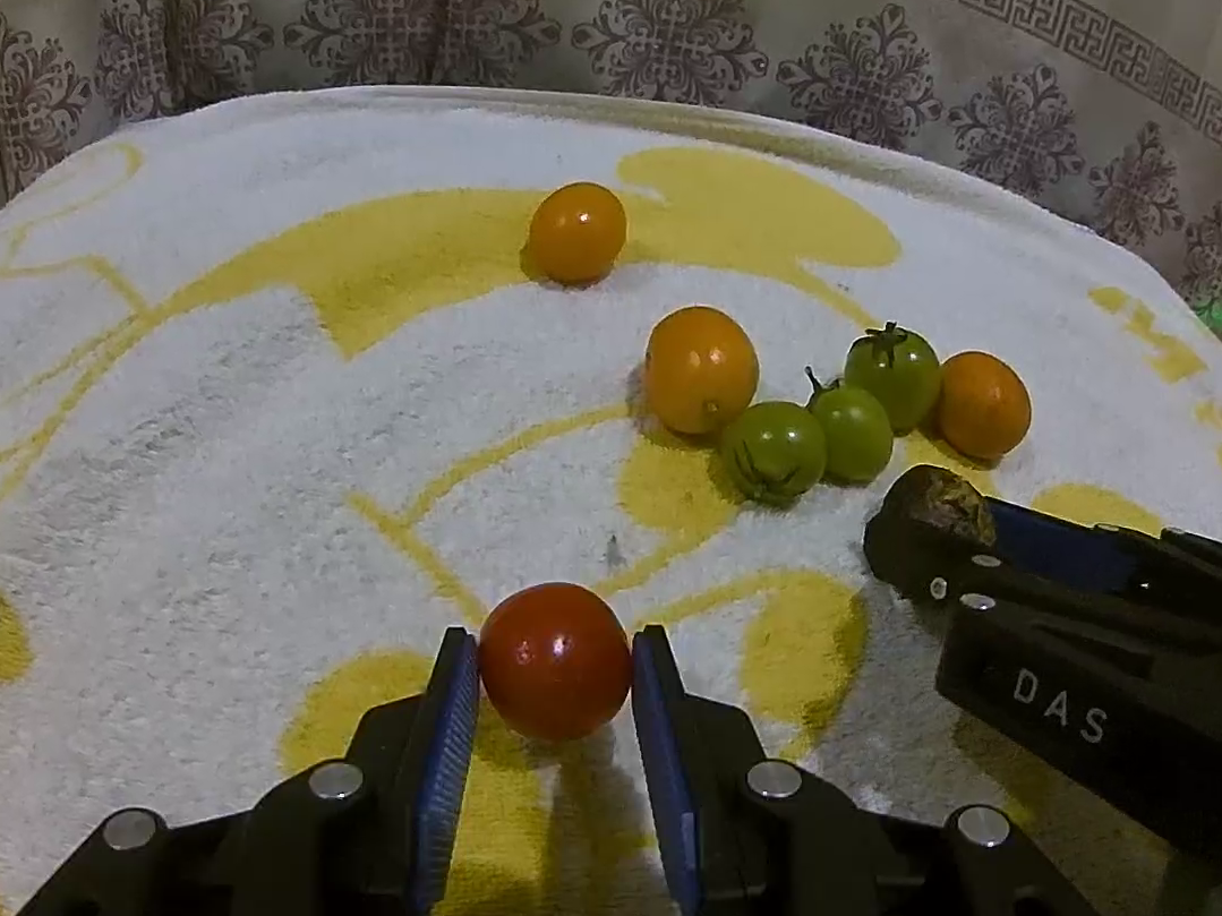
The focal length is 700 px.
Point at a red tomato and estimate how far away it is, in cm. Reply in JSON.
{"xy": [552, 644], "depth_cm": 11.6}
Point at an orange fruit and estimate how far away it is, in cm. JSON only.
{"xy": [703, 358], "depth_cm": 19.3}
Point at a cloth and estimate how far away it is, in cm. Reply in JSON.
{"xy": [168, 486], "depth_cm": 16.8}
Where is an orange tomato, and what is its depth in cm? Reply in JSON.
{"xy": [987, 410], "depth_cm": 20.4}
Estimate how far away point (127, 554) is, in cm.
15.2
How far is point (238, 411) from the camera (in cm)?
18.9
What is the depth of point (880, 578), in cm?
18.0
